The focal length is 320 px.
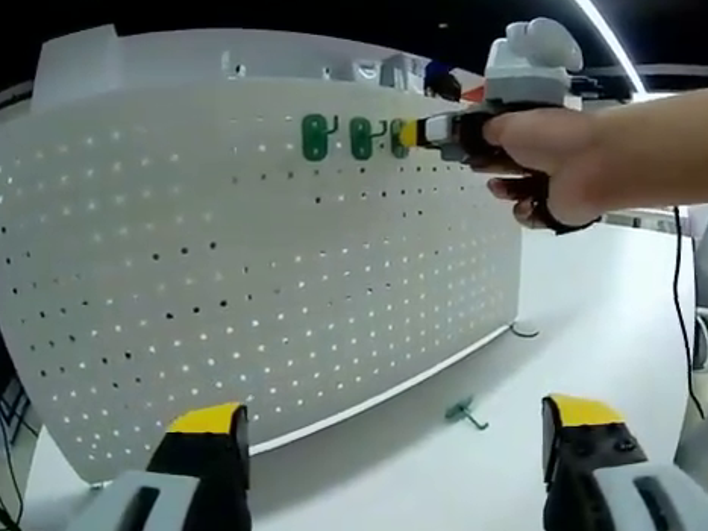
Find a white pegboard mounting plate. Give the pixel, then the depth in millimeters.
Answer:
[208,251], 253 millimeters

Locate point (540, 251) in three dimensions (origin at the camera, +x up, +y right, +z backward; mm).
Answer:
(49, 670, -1019)

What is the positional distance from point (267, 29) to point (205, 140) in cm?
295.7

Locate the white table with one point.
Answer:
[404,509]

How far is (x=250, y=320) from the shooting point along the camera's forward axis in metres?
0.285

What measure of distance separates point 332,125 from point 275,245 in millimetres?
125

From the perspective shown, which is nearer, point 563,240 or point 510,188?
point 510,188

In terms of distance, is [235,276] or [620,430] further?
[235,276]

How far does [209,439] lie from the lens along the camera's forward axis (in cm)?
8.0

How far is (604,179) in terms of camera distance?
13.1cm

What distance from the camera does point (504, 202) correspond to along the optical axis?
0.457m

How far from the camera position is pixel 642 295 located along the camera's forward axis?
21.36 inches

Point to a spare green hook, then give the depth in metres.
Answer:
(466,411), 0.340 metres

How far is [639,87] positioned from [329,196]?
5527 millimetres

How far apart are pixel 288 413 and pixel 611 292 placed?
754mm

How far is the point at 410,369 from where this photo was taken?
41.0 centimetres

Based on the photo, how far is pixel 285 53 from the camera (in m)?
2.417

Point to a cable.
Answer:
[679, 298]

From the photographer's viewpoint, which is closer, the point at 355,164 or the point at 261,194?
the point at 261,194

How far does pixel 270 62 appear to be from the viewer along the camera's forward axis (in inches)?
93.66

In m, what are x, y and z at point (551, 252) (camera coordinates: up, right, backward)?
(0.043, 0.699, -0.989)
